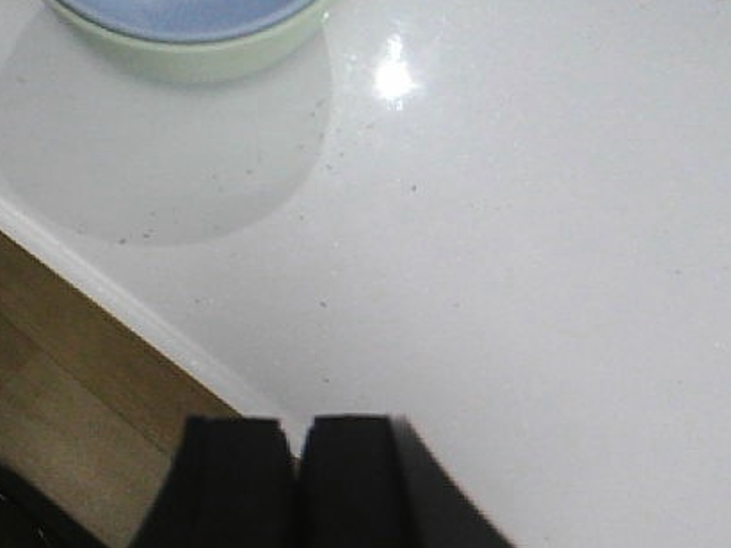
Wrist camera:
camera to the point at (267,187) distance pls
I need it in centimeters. 34.4 cm
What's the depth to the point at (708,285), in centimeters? 35.0 cm
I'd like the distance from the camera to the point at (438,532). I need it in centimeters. 9.1 cm
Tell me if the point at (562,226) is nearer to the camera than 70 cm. yes
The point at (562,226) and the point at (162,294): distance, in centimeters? 15.8 cm
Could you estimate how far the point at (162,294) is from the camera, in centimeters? 32.4 cm
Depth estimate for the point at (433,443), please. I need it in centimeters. 31.7 cm
